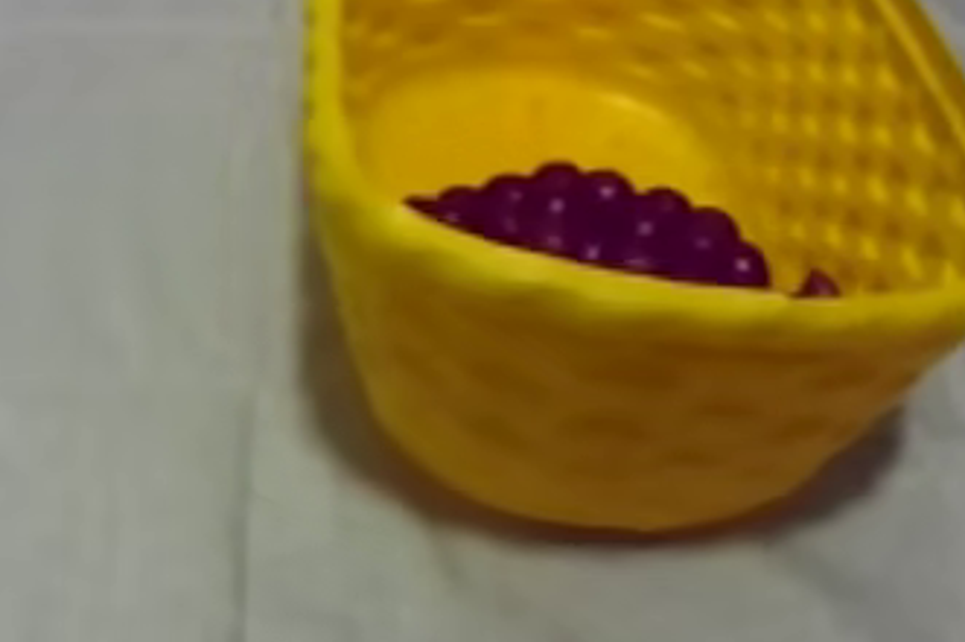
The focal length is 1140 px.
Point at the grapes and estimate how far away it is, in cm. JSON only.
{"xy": [604, 220], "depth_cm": 29.9}
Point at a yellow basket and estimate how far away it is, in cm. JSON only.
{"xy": [680, 401], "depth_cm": 23.6}
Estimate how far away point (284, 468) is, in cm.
29.7
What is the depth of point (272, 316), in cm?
32.4
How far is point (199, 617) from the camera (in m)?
0.27
